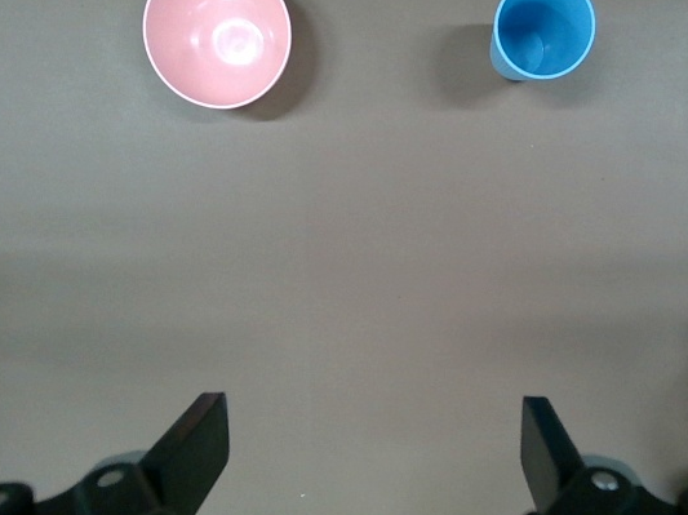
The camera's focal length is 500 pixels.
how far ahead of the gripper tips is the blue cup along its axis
0.322 metres.
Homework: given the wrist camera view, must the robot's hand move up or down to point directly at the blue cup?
Up.
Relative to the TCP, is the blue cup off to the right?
Yes.
